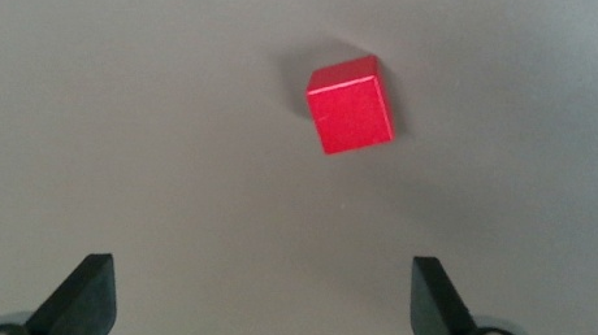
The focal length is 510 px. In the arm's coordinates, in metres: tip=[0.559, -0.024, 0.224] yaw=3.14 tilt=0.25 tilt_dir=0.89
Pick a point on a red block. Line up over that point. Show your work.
Red block: pixel (345, 92)
Where the gripper would land: (322, 116)
Offset right in the picture ≈ 0.015 m
Offset up in the picture ≈ 0.017 m
Picture right, in the arm's axes = (cos(yaw), sin(yaw)) = (cos(3.14), sin(3.14)) = (-1.000, 0.002)
Picture up, in the arm's axes = (-sin(yaw), cos(yaw)) = (-0.002, -1.000)
Move = offset right * picture right + offset up * picture up = 0.015 * (-1.000, 0.002) + 0.017 * (-0.002, -1.000) = (-0.015, -0.017) m
Target = tip + move = (0.559, -0.024) + (-0.015, -0.017) = (0.544, -0.041) m
Distance to move = sqrt((-0.015)^2 + (-0.017)^2) = 0.023 m
Lined up before the move (within 0.02 m)? 0.023 >= 0.02, so no
